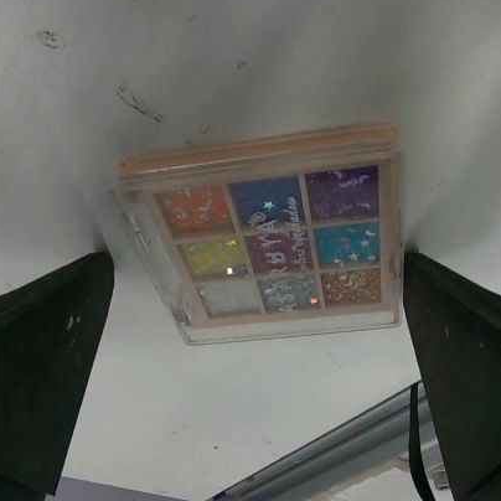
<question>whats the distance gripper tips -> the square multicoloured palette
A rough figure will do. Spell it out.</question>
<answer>One centimetre</answer>
